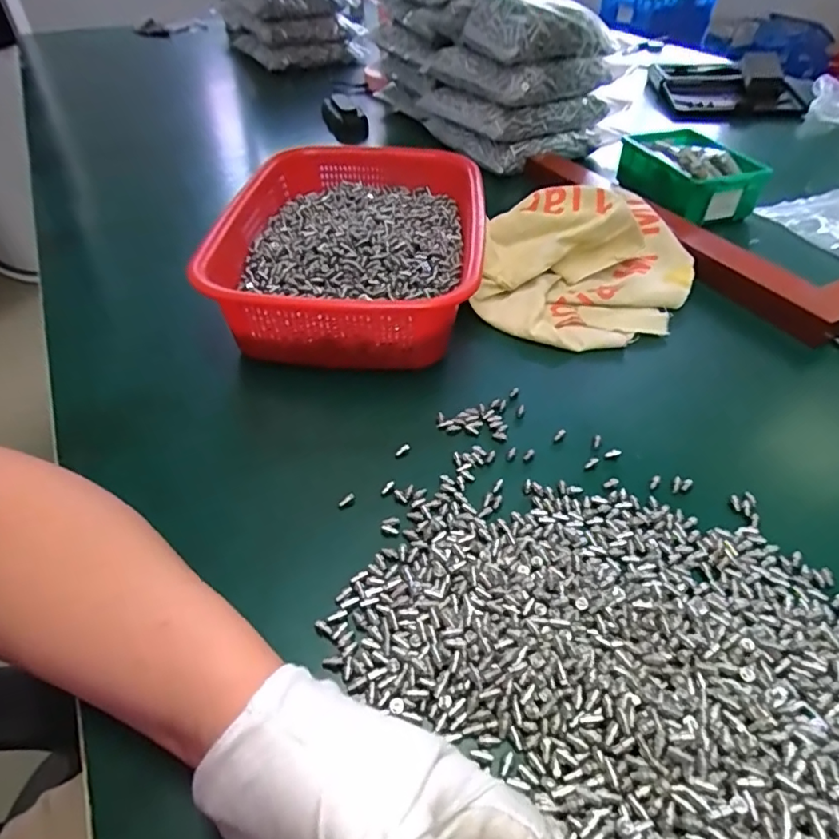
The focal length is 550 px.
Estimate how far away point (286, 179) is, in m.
0.44
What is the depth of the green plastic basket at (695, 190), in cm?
62.2
